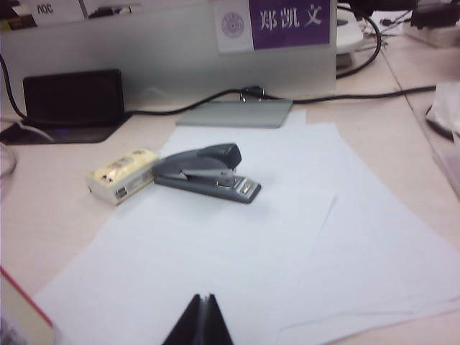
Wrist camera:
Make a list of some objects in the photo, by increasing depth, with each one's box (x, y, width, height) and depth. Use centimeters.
- white paper sheet: [277, 133, 183, 212]; 26.5 cm
- white paper sheet: [36, 127, 298, 218]; 31.6 cm
- gray stapler: [153, 144, 108, 59]; 35.9 cm
- black cable: [426, 106, 28, 36]; 40.4 cm
- purple name card: [249, 0, 82, 50]; 50.8 cm
- black cable: [293, 86, 143, 18]; 51.5 cm
- gray metal plate: [176, 101, 116, 27]; 53.1 cm
- black cable: [125, 88, 159, 28]; 58.4 cm
- black electronic device: [0, 70, 129, 74]; 63.3 cm
- black electronic device: [410, 1, 50, 28]; 67.4 cm
- black cable: [380, 10, 32, 17]; 88.7 cm
- white paper sheet: [371, 11, 41, 24]; 93.8 cm

